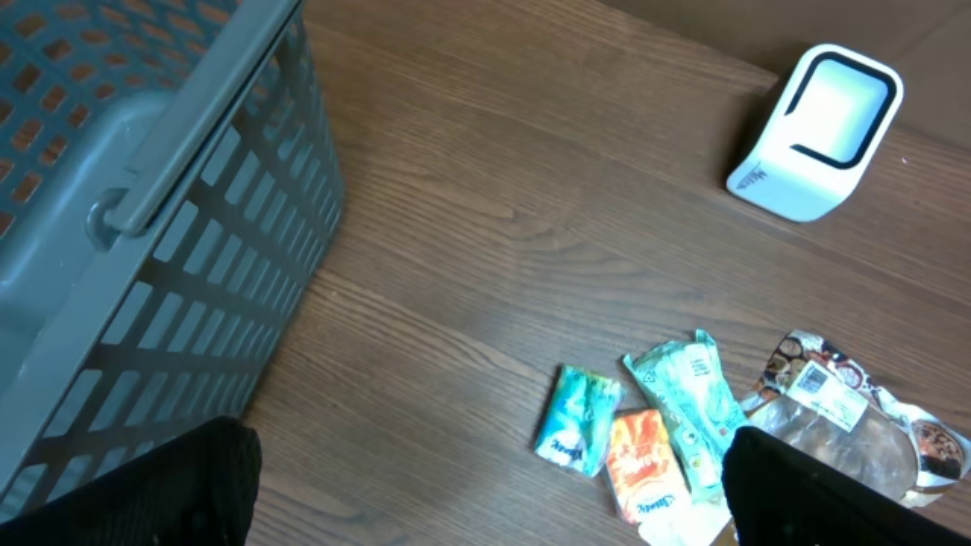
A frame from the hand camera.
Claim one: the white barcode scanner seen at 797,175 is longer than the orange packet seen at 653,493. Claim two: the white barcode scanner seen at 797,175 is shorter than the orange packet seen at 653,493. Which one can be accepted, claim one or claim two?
claim one
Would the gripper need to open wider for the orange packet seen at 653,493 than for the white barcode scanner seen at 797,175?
no
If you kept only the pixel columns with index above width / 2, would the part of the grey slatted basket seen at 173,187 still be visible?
no
